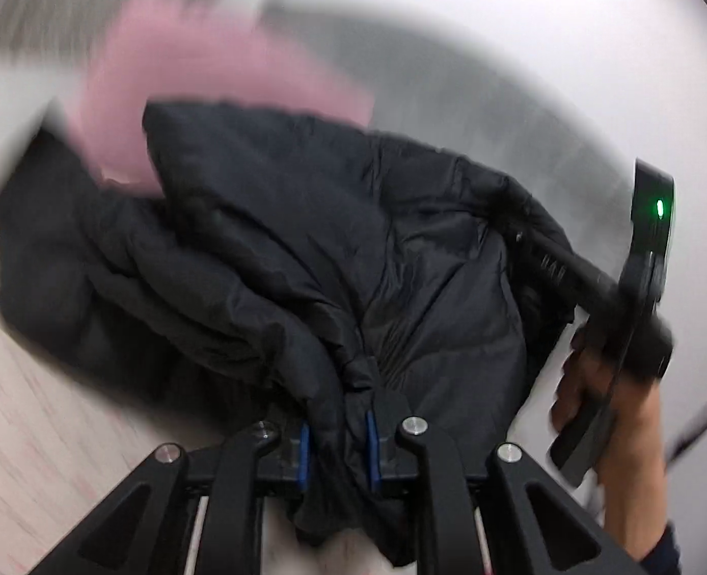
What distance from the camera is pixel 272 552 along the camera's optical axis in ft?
0.557

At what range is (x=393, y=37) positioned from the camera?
0.805 metres

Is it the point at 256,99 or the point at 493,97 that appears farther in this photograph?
the point at 493,97

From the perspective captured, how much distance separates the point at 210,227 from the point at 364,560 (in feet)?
0.935

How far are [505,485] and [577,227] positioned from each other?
30.47 inches

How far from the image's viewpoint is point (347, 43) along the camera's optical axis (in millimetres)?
873

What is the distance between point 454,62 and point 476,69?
2.79 inches

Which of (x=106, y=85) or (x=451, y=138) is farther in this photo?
(x=451, y=138)

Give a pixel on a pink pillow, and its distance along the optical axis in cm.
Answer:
(207, 81), 39.5 cm

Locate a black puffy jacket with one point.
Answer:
[299,255]

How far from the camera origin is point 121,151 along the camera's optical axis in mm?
364

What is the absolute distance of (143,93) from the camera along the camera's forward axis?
352mm

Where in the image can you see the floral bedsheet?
(19,428)

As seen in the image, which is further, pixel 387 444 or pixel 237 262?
pixel 237 262

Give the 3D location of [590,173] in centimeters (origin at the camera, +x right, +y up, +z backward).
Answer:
(59.6, 28.6, -58.2)

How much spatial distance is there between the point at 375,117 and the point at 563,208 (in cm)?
57.4

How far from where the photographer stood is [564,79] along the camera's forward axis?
581 mm

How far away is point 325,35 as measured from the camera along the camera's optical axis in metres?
0.911

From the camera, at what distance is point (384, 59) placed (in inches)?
32.27

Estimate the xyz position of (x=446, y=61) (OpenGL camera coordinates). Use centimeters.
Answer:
(28.9, 67.7, -73.8)
